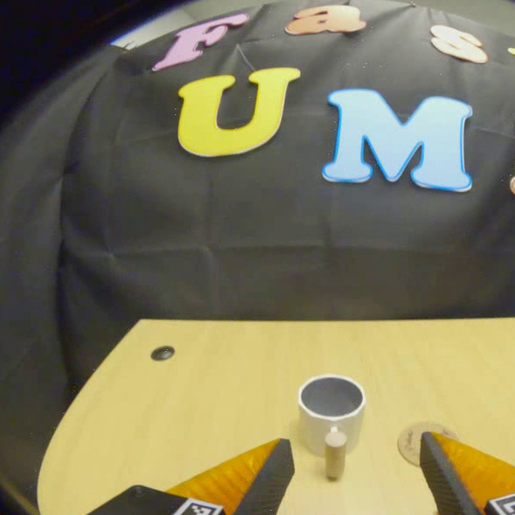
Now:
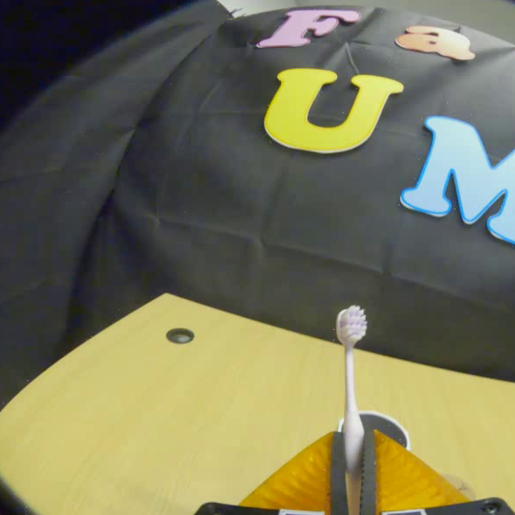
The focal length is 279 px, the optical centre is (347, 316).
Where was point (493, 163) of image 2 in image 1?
[403, 120]
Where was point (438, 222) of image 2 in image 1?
[364, 186]
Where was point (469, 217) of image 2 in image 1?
[392, 175]
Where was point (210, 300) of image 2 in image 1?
[182, 312]
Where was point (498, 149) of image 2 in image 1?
[405, 106]
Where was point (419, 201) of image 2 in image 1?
[340, 172]
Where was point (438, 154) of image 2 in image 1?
[347, 124]
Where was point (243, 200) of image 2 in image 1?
[180, 215]
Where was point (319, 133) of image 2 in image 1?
[231, 135]
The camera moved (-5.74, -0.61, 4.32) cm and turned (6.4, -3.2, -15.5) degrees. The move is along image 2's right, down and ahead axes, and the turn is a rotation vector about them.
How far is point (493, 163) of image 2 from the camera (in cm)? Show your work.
In image 1: (403, 120)
Lens distortion: too large to triangulate
Depth by eye ≈ 51.2 cm
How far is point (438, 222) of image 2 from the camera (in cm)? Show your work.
In image 1: (364, 186)
Lens distortion: too large to triangulate
Depth by eye ≈ 59.4 cm
